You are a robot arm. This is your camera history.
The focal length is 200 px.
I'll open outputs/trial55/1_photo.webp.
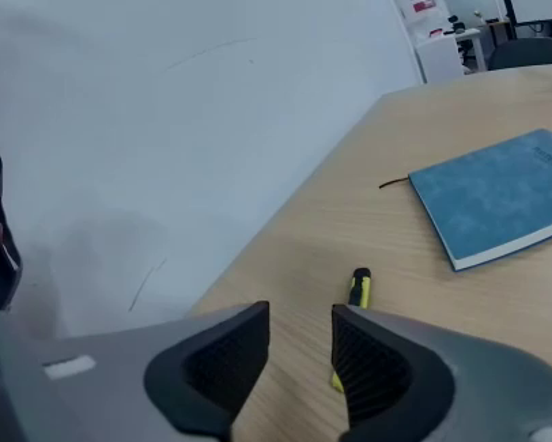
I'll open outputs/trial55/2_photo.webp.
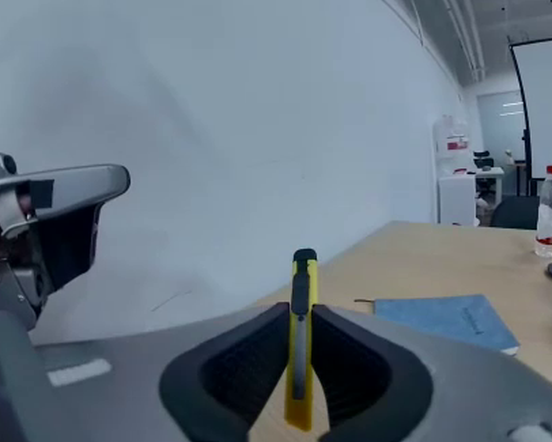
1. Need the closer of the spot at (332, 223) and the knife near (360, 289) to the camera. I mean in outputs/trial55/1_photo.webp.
knife near (360, 289)
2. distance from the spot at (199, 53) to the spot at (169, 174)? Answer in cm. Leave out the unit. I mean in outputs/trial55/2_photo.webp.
27.6
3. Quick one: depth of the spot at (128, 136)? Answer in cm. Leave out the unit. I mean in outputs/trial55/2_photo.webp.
32.0
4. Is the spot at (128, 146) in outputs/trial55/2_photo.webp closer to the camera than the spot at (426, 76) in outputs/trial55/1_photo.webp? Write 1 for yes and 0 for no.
1
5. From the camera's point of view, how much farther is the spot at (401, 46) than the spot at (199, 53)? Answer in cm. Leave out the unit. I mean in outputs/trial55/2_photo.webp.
56.2
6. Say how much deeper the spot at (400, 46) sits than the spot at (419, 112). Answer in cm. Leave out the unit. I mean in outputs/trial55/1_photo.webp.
43.5
